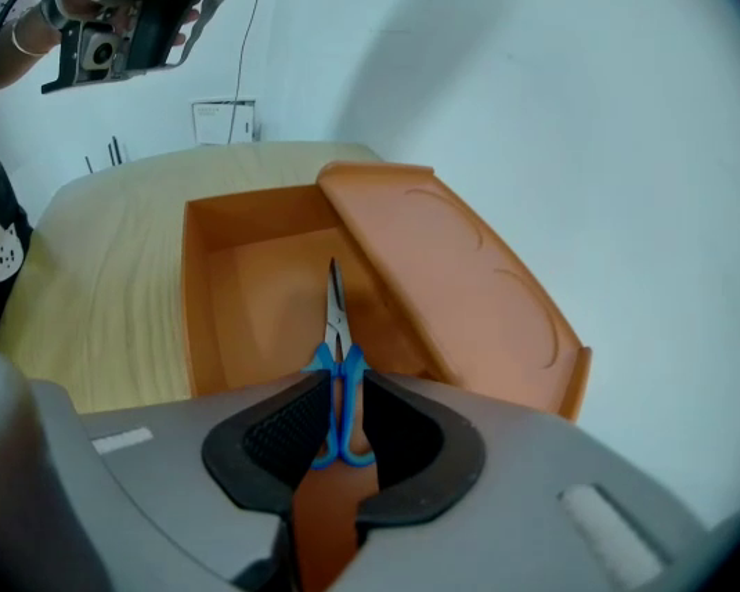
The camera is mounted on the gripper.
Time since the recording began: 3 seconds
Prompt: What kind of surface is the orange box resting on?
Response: It is resting on a light wood-grain tabletop.

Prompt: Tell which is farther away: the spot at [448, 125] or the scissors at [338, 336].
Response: the spot at [448, 125]

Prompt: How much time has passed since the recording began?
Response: 3 seconds

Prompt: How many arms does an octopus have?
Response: Eight arms

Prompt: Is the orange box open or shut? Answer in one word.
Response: Open

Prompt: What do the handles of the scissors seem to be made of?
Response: The scissors' handles seem to be made of blue plastic.

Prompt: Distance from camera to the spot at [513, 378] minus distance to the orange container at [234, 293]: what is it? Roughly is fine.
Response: -0.03 m

